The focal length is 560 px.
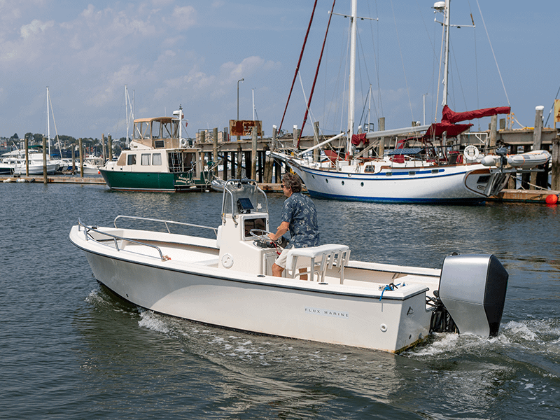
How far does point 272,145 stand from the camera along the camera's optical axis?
115 feet

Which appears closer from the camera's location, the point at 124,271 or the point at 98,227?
the point at 124,271

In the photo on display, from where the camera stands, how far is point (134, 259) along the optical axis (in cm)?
808

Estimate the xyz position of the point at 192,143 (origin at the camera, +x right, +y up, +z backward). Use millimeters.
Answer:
(-6473, 4879, -41323)

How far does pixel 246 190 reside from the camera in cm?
796

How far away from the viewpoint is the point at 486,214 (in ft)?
71.4

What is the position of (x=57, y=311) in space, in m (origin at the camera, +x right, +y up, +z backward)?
(-3.46, -1.57, -8.76)

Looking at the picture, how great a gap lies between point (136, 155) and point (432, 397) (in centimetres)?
3327

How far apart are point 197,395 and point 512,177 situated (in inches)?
1026

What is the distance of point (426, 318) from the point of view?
649 cm

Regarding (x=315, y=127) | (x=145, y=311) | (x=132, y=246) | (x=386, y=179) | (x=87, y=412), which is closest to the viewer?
(x=87, y=412)

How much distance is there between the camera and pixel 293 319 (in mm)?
6771

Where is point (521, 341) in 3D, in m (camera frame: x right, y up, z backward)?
(2.97, -1.61, -6.79)

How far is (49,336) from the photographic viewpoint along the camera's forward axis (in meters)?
7.63

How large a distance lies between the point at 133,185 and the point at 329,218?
1946 cm

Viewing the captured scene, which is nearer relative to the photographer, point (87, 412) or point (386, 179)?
point (87, 412)

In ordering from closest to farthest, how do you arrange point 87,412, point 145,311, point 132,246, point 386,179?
point 87,412 < point 145,311 < point 132,246 < point 386,179

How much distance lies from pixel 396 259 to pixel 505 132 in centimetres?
1742

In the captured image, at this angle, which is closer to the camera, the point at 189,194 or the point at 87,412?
the point at 87,412

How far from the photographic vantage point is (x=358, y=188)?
28.5 metres

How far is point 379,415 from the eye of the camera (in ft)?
17.2

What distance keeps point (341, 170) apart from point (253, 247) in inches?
877

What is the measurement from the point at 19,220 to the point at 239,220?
16111 millimetres
